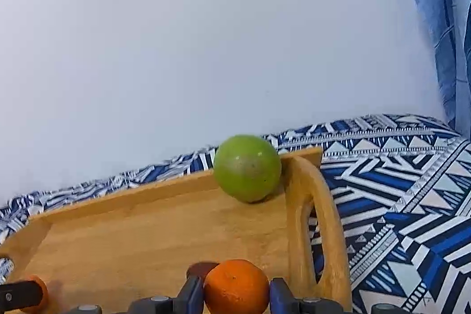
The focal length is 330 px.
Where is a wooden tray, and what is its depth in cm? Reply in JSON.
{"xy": [110, 252], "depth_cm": 29.7}
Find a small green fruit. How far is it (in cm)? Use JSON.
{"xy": [246, 163], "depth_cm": 26.7}
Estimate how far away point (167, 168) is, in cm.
46.3
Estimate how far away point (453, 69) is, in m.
0.386
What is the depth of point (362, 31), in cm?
40.0
